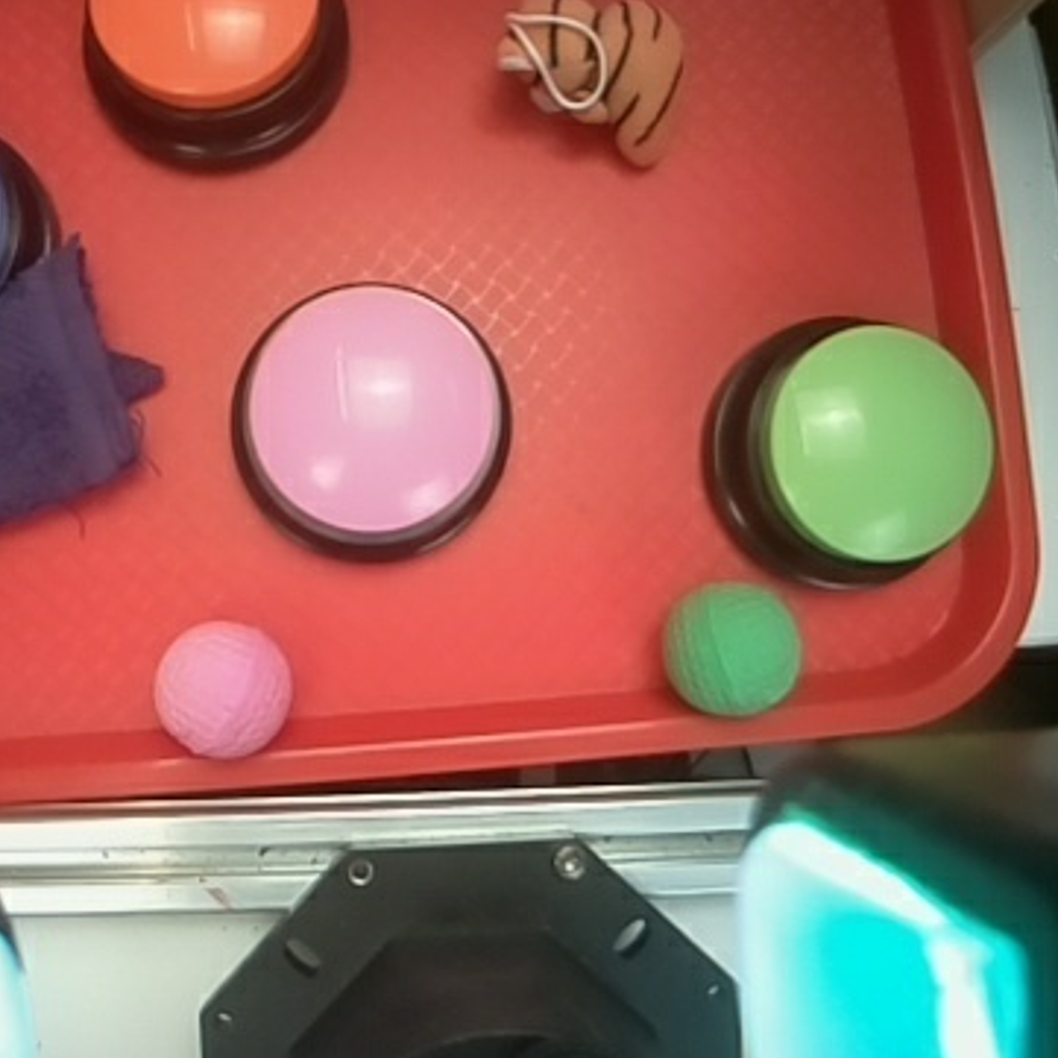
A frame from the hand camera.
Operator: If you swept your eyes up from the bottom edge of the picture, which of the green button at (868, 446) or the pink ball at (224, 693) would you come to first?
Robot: the pink ball
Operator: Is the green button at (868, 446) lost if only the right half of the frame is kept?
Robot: no
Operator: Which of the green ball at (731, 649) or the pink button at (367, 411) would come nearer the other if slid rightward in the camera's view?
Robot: the pink button
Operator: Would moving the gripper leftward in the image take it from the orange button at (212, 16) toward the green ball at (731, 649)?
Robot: no
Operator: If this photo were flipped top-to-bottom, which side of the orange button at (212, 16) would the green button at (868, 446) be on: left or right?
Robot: right
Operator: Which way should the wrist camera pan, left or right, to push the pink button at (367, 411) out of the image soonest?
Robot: right
